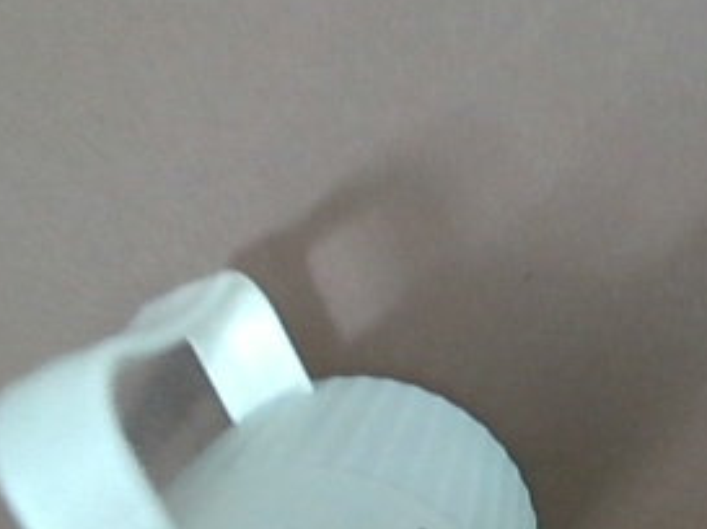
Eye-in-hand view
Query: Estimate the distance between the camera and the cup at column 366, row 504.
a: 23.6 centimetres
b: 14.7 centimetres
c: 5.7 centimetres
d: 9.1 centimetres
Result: b: 14.7 centimetres
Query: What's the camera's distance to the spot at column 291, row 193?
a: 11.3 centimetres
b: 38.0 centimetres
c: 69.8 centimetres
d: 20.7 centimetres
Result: d: 20.7 centimetres
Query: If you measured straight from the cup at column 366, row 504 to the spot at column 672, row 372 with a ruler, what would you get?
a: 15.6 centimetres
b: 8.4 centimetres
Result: b: 8.4 centimetres
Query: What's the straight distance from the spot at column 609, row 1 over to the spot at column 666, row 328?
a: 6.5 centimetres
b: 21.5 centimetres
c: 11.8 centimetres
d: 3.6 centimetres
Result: a: 6.5 centimetres
